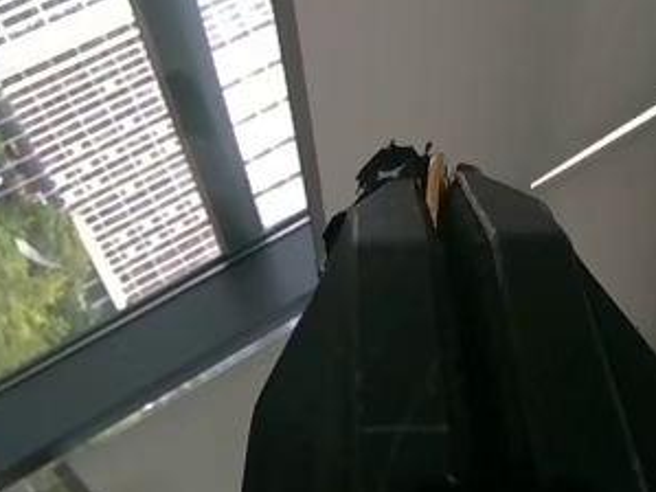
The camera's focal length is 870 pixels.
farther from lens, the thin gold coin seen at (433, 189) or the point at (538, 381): the thin gold coin seen at (433, 189)
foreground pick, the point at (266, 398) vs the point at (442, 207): the point at (266, 398)
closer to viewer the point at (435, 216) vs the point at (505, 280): the point at (505, 280)
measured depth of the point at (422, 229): 8.2 cm
